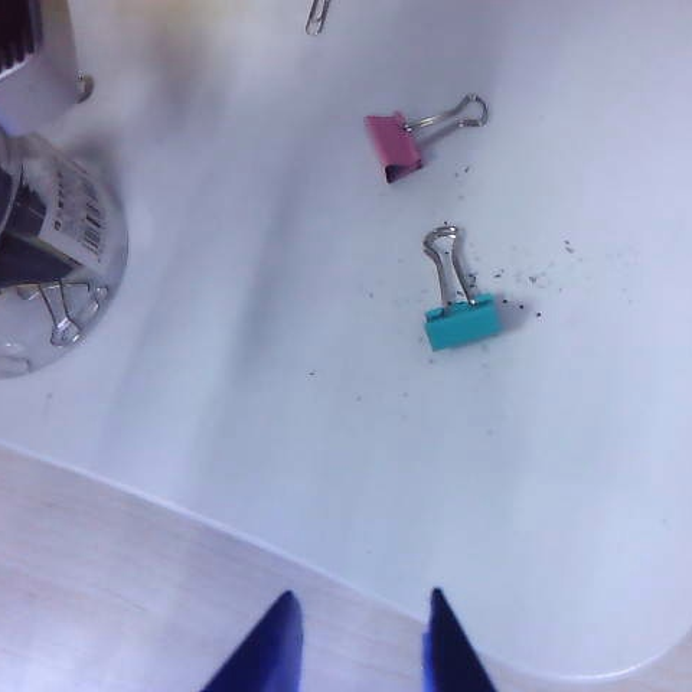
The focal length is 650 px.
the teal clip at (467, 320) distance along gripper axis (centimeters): 13.8
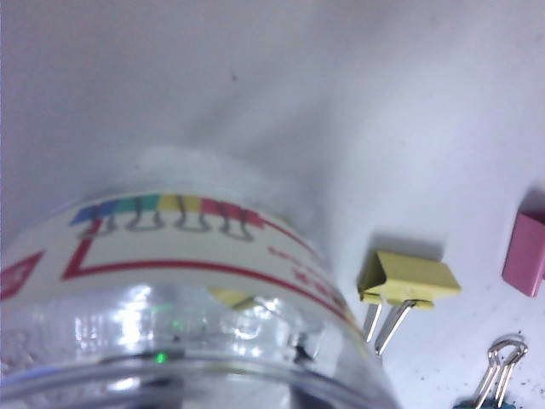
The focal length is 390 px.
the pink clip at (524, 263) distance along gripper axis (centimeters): 3.7
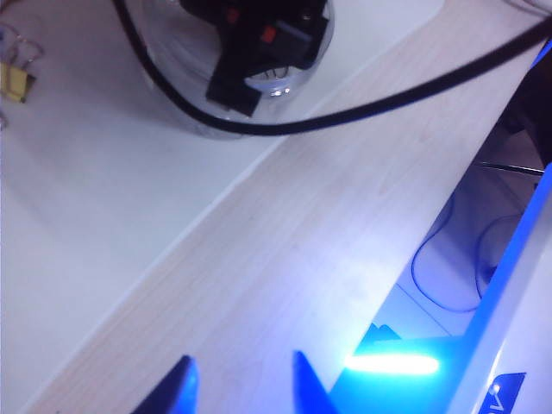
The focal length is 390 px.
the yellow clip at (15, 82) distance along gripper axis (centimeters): 14.3
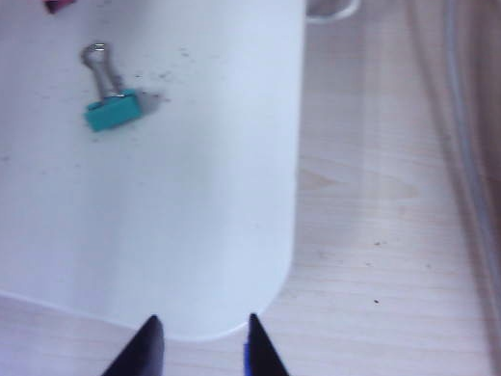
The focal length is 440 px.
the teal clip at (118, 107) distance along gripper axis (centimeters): 13.3
